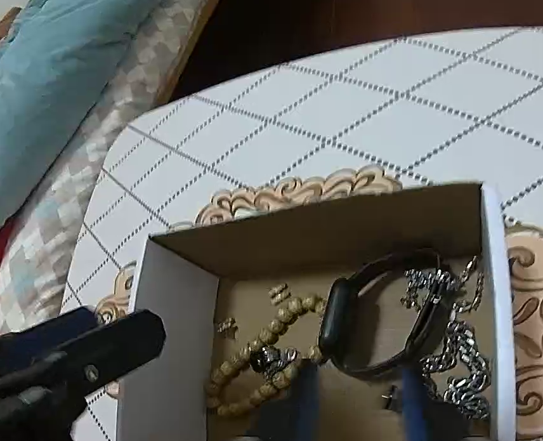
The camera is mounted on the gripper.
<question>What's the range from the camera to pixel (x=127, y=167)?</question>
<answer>39.4 centimeters</answer>
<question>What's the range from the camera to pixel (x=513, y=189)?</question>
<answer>19.0 centimeters</answer>
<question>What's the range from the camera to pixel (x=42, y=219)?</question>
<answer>42.2 centimeters</answer>
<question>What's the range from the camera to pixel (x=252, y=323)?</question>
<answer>23.4 centimeters</answer>
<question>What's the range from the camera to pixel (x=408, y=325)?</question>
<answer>18.6 centimeters</answer>
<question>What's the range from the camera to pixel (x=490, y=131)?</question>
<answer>21.3 centimeters</answer>
